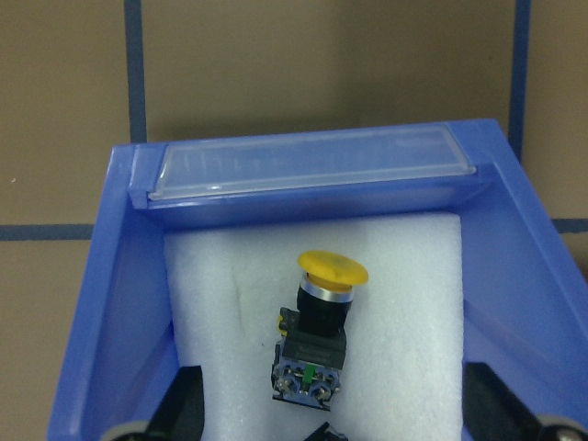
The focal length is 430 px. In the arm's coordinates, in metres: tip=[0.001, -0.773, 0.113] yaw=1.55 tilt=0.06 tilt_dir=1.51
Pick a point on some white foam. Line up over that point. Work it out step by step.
White foam: at (233, 276)
Where the gripper would land: (313, 319)
Error right in the picture ≈ -0.043 m
Error up in the picture ≈ 0.017 m
Picture right, in the arm's axes = (cos(yaw), sin(yaw)) = (cos(1.55), sin(1.55)) = (0.021, 1.000)
Picture up, in the arm's axes = (-sin(yaw), cos(yaw)) = (-1.000, 0.021)
Move = error right × picture right + error up × picture up = -0.043 × (0.021, 1.000) + 0.017 × (-1.000, 0.021) = (-0.018, -0.043) m
Goal = tip + move = (0.001, -0.773) + (-0.018, -0.043) = (-0.017, -0.816) m
Distance to move = √((-0.018)² + (-0.043)²) = 0.047 m
Already lined up (within 0.02 m)? 0.047 ≥ 0.02, so no
